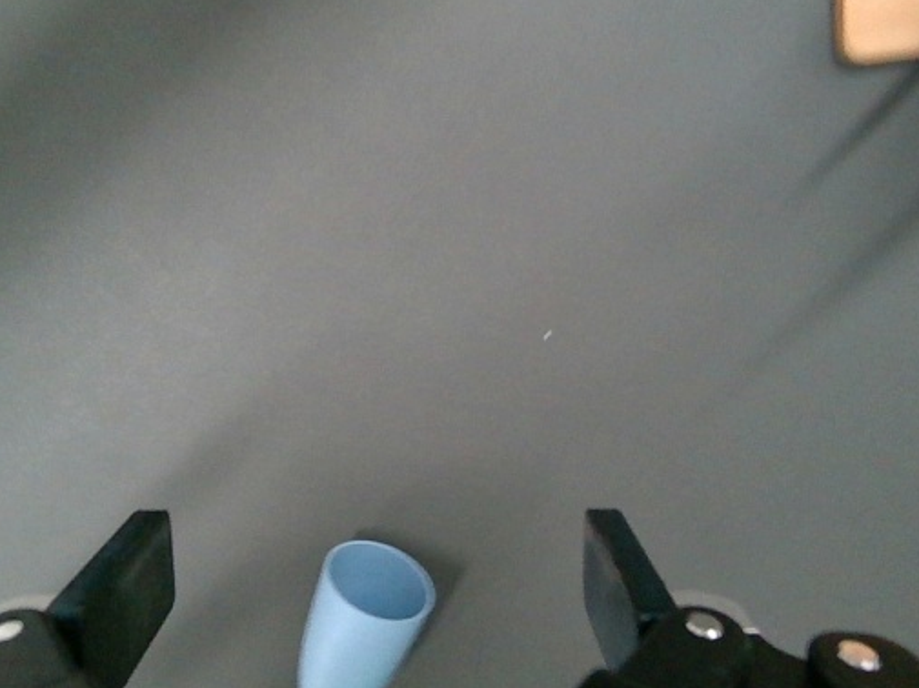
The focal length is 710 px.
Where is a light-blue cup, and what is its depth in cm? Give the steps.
Location: (375, 594)
Edge pixels: (308, 616), (408, 649)
Apparent size = sqrt((408 - 308)^2 + (649 - 616)^2) = 105 px
Physical size: about 7.1 cm
Distance from the camera = focal length * physical size / apparent size = 710 * 7.1 / 105 = 48.0 cm
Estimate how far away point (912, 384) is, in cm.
48.4
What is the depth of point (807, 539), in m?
0.507
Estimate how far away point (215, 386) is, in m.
0.522
